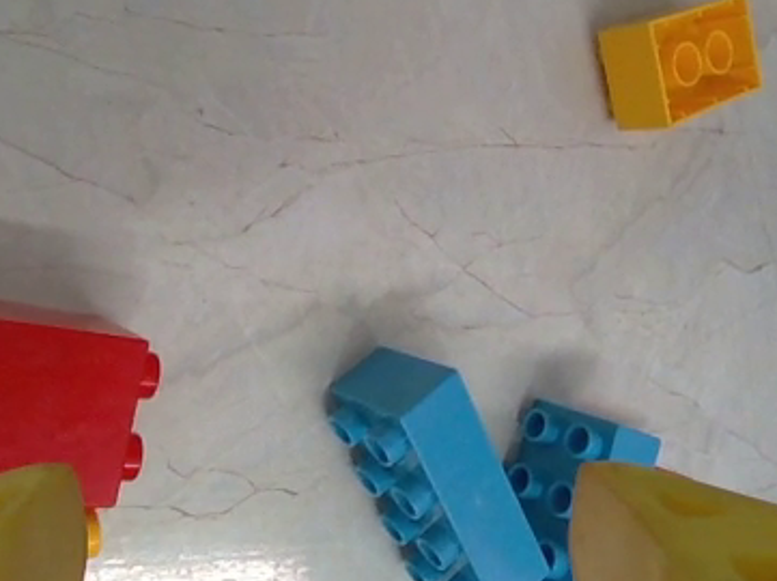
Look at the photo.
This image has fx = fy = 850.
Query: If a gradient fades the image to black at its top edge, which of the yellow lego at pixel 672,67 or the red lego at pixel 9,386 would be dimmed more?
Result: the yellow lego
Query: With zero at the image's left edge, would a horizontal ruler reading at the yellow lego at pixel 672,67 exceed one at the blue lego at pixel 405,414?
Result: yes
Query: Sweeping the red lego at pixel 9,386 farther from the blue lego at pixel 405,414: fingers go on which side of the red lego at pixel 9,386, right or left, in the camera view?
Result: right
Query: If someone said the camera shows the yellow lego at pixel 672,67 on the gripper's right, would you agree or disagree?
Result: agree
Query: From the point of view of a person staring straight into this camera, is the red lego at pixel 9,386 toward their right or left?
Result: right
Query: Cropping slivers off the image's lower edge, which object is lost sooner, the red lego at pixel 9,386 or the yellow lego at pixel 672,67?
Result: the red lego
